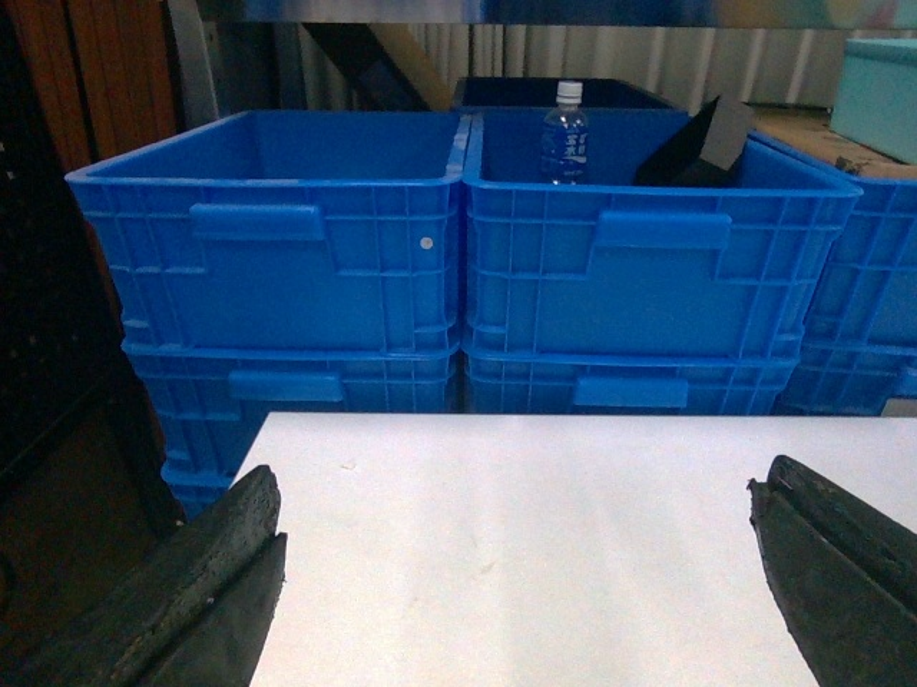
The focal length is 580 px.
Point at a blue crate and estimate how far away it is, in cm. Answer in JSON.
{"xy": [255, 229], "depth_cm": 45.4}
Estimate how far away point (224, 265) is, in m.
0.48
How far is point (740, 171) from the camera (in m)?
0.65
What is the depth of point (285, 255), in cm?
47.5
